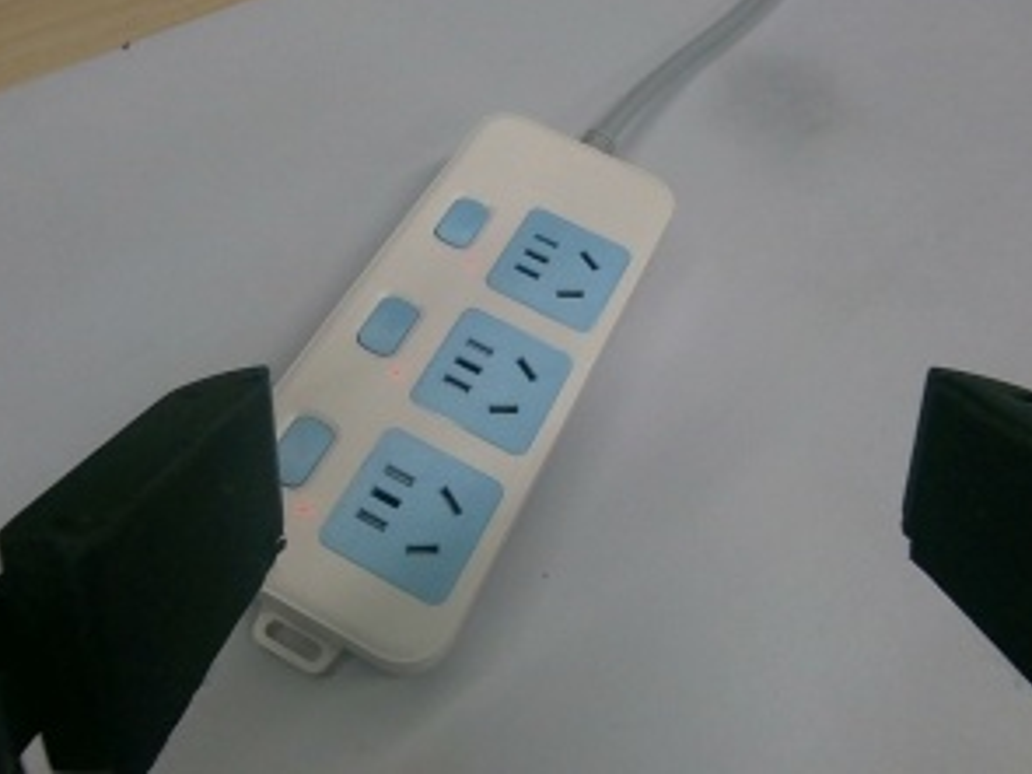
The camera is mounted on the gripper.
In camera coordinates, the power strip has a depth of 20.0 centimetres.
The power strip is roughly 6.8 centimetres across.
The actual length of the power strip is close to 17.3 centimetres.
